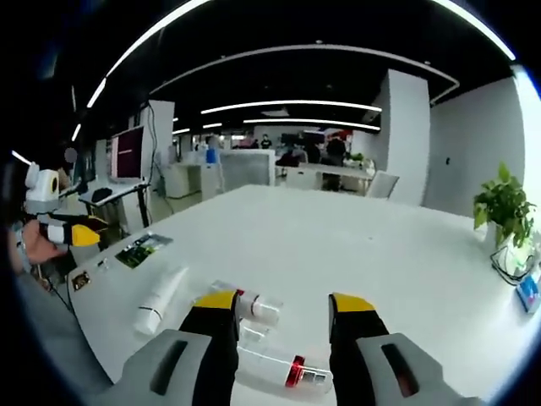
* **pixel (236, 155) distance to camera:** 119 cm
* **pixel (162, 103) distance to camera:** 314 cm
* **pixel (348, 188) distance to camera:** 381 cm
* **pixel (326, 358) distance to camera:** 17 cm
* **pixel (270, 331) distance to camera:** 22 cm
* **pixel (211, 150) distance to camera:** 283 cm
